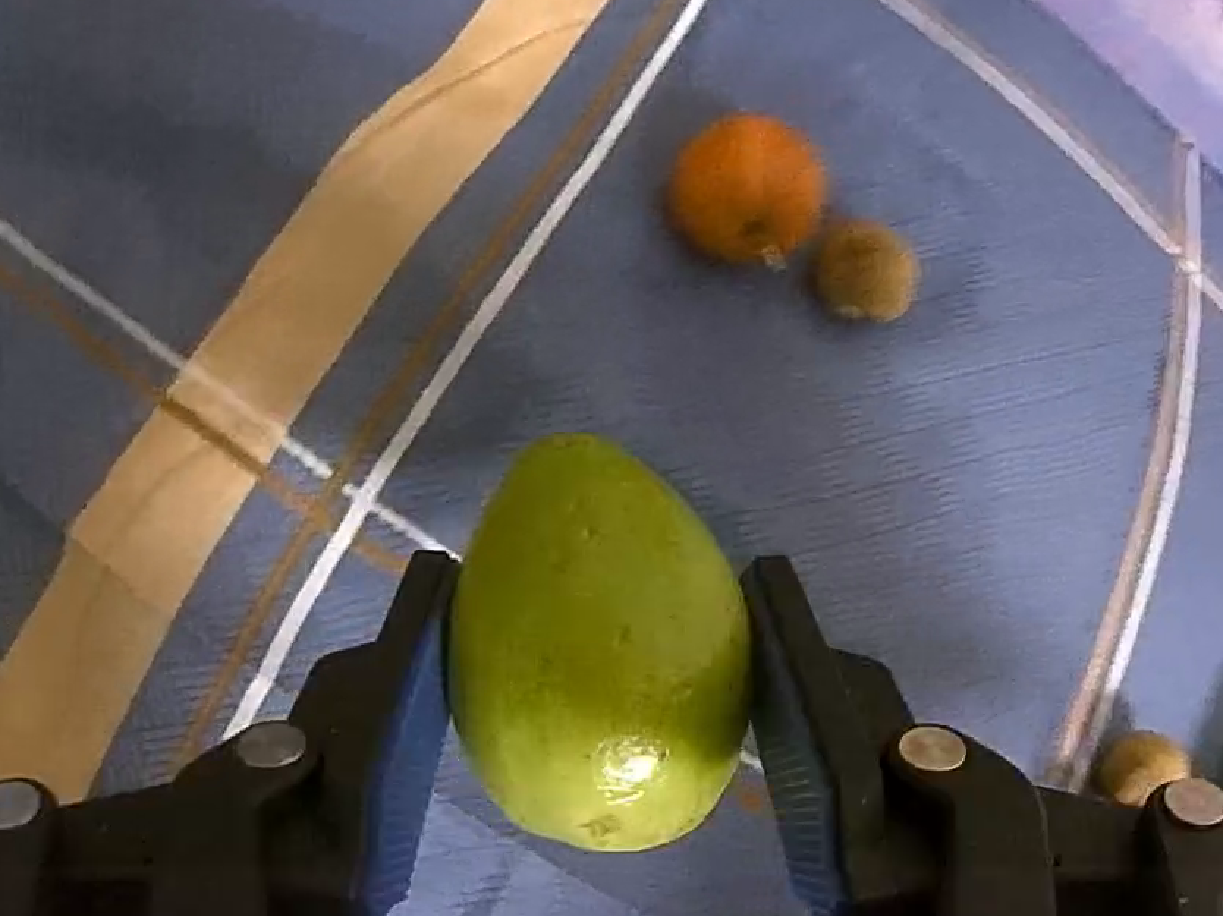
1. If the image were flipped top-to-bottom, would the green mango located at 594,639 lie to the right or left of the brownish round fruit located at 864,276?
left
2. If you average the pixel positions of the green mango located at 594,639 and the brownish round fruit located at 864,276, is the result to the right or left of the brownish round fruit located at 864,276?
left
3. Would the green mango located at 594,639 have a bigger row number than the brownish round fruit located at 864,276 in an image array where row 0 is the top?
yes
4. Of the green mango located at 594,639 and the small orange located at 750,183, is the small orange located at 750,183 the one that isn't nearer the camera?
yes
